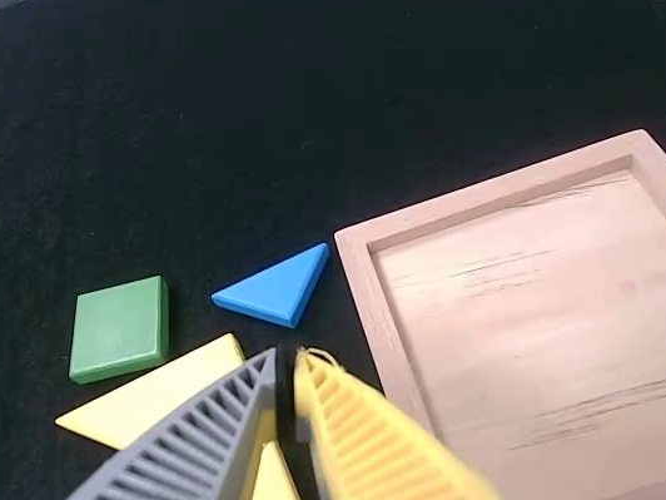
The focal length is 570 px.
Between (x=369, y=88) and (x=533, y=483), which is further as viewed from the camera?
(x=369, y=88)

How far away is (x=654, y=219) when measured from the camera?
7.61 inches

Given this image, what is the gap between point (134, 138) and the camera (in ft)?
0.88

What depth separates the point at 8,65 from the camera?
1.044 ft

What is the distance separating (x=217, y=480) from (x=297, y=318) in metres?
0.11

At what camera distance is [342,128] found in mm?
246

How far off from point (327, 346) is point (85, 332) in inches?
3.46

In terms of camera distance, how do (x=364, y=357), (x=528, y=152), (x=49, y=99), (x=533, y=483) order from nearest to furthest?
(x=533, y=483) < (x=364, y=357) < (x=528, y=152) < (x=49, y=99)

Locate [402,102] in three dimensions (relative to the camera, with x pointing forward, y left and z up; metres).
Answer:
(0.248, -0.030, 0.063)

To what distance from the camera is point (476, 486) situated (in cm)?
8.9

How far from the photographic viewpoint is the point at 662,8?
25.0cm

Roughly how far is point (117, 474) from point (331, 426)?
39 millimetres

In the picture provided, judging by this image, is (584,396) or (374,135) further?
(374,135)

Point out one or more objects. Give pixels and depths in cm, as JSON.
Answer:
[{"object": "light blue triangle", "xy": [277, 290], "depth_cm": 20.0}, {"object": "yellow triangle", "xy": [155, 401], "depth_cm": 18.3}, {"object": "green square", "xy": [119, 327], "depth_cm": 20.1}]

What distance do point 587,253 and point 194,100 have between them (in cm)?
18.6

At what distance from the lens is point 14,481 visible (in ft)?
0.61

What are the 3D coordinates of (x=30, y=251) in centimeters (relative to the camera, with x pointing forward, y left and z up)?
(24.0, 13.0, -0.1)

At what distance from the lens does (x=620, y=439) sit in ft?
0.53
